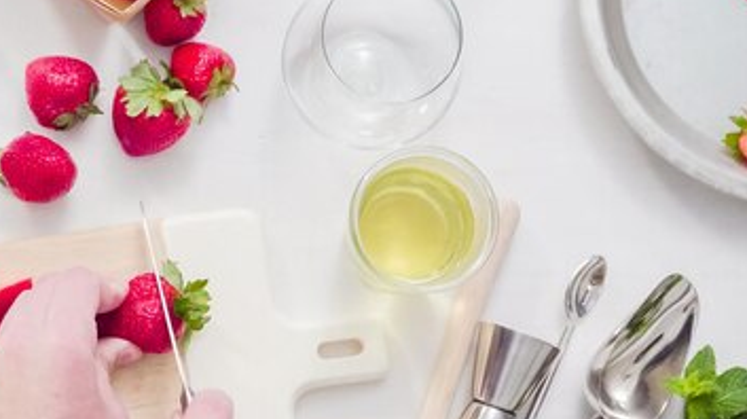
Question: Give your best guess for how wide the red strawberry at (151, 312) is.
Answer: roughly 4.0 centimetres

Question: Give your best guess for how wide the glass of yellow juice at (422, 221) is.
Answer: roughly 7.5 centimetres

Question: I need the actual distance from the metal jigger at (498, 398) to the paring knife at (166, 310), not the on-screen one.
Answer: roughly 17.2 centimetres

